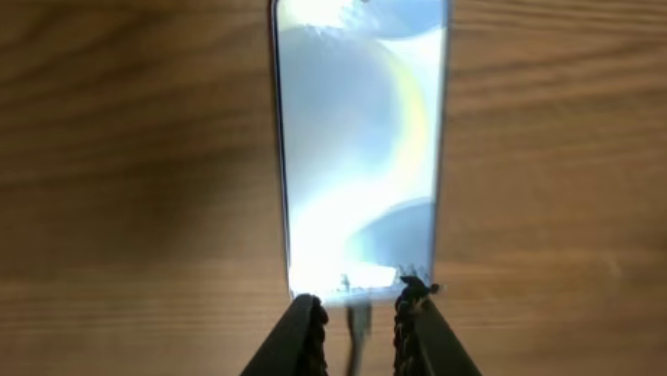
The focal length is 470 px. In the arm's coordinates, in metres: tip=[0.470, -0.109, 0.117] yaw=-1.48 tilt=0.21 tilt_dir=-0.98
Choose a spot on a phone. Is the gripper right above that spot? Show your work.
Phone: at (361, 31)
Spot straight below the gripper: (292, 135)
Error right in the picture ≈ 0.030 m
Error up in the picture ≈ 0.044 m
Picture right, in the arm's axes = (cos(yaw), sin(yaw)) = (cos(-1.48), sin(-1.48)) = (0.091, -0.996)
Picture up, in the arm's axes = (-sin(yaw), cos(yaw)) = (0.996, 0.091)
Move = error right * picture right + error up * picture up = 0.030 * (0.091, -0.996) + 0.044 * (0.996, 0.091) = (0.047, -0.026) m
Target = tip + move = (0.470, -0.109) + (0.047, -0.026) = (0.517, -0.135) m
Distance to move = sqrt(0.047^2 + (-0.026)^2) = 0.054 m
Lined up (within 0.02 m)? 0.054 >= 0.02, so no
